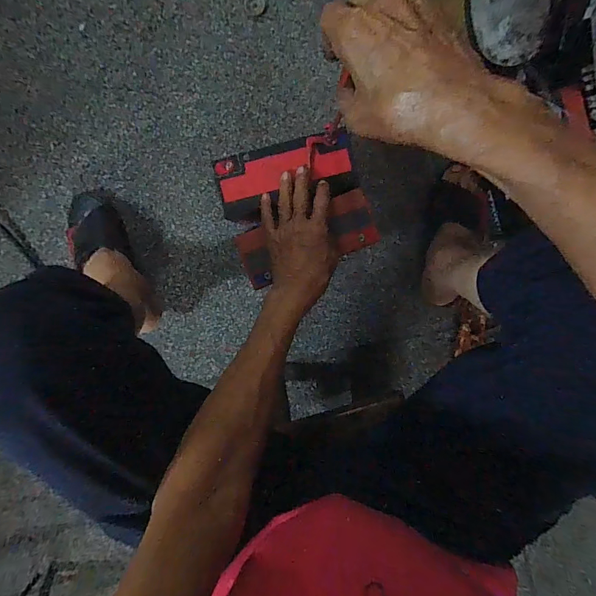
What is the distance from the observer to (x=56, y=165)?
630 millimetres

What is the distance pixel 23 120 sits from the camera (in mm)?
618

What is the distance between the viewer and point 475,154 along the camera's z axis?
7.56 inches

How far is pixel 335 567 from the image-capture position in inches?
11.71

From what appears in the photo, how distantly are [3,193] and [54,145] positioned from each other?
0.401 ft

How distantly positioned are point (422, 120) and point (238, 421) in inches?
10.04

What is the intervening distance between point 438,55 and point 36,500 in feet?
3.086

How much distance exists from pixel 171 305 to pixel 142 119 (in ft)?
1.056

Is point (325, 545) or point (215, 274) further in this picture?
point (215, 274)

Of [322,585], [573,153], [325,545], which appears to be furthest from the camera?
[325,545]

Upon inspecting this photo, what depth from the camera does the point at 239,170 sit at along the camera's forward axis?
0.467 m

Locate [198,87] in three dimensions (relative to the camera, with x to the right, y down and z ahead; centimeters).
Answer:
(-16.9, -35.7, 61.2)

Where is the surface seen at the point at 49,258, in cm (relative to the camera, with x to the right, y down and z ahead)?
(-43.3, -7.1, 64.7)

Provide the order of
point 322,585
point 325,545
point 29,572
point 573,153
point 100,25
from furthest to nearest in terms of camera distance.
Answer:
point 29,572, point 100,25, point 325,545, point 322,585, point 573,153

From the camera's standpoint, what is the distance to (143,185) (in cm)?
63.5

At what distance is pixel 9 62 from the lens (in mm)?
601

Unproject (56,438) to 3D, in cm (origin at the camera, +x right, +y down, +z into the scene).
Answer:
(-48.6, 28.0, 77.3)

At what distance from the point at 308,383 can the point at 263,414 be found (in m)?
0.344

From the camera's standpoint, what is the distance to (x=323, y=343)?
2.218ft

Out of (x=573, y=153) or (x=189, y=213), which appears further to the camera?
(x=189, y=213)

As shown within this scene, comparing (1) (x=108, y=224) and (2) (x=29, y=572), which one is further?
(2) (x=29, y=572)

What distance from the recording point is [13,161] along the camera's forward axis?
24.71 inches

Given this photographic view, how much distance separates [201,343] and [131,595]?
17.92 inches
